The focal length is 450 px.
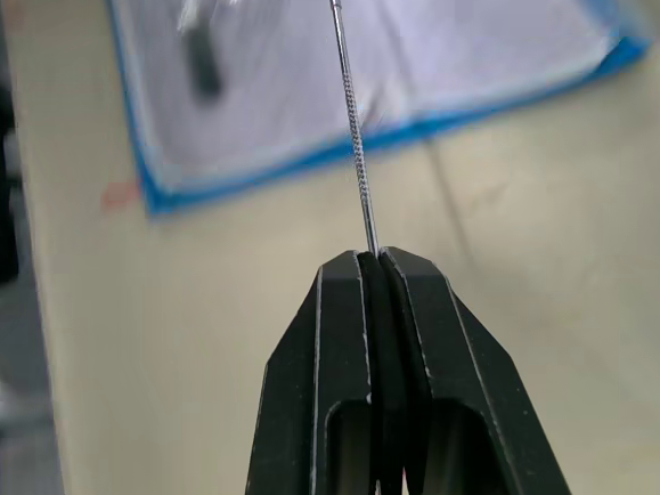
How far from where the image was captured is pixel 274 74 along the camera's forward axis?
0.567ft

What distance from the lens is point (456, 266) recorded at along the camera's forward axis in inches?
6.05

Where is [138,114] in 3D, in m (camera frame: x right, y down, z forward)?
(-0.076, -0.052, 0.174)

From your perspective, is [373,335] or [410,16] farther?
[410,16]

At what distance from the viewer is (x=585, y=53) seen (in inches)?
6.59

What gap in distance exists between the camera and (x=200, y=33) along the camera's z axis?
0.181m

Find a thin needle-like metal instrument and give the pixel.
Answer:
(350, 111)

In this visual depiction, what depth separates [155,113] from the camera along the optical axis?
0.174m

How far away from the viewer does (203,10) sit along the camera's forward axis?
18.3cm

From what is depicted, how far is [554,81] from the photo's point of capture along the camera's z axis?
0.166 meters

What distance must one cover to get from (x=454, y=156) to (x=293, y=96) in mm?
65

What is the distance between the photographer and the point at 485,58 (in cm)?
16.9

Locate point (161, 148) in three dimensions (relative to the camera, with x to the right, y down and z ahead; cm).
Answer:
(-6.5, -3.8, 17.0)

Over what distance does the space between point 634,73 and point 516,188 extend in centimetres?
6.6

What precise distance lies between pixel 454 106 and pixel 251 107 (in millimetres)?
77

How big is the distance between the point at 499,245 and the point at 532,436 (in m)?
0.107

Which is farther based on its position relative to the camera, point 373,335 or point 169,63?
point 169,63
